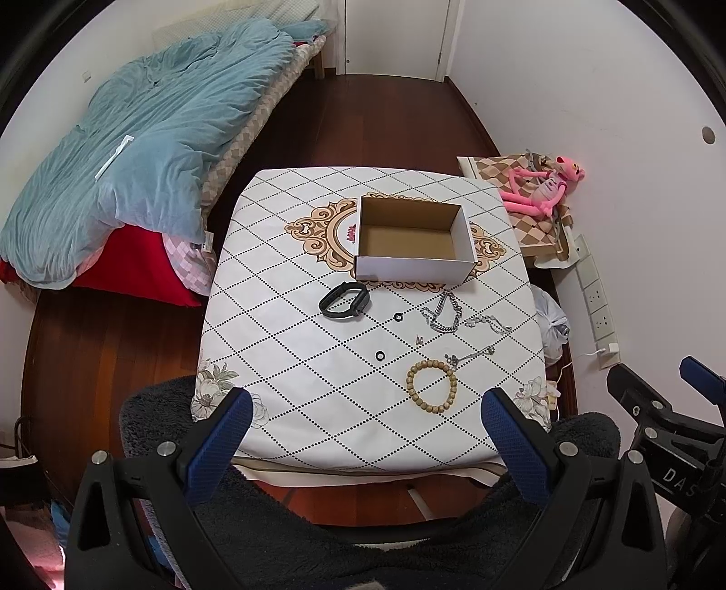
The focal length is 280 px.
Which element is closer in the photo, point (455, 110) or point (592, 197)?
point (592, 197)

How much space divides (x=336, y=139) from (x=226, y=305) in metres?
1.253

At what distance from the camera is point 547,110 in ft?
2.357

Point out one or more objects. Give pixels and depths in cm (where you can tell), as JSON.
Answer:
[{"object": "empty open cardboard box", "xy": [411, 241], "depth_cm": 47.5}, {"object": "teal duvet", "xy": [136, 154]}, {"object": "wooden bead bracelet", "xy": [431, 386]}, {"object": "black wristband", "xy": [344, 301], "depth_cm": 42.7}, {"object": "white diamond-patterned cloth", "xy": [291, 363], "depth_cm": 38.4}]

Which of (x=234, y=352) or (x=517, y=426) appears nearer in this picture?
(x=517, y=426)

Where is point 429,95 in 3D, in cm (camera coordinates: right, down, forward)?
(48.7, -161.0, 161.9)

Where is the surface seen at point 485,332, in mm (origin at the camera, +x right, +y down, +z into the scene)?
(192, 39, 413)

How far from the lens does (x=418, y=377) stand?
0.383m

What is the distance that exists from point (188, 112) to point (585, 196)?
118.4cm

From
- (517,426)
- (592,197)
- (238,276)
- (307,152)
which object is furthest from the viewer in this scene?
(307,152)

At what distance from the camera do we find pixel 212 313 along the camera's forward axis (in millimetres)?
409

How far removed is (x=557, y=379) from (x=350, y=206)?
883mm

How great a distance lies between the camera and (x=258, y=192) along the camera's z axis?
51.9 cm

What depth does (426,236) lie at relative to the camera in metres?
0.479

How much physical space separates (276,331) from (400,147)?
1284 mm

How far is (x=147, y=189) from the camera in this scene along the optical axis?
376 mm

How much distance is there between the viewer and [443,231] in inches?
19.09

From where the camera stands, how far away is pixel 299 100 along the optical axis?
1.511 m
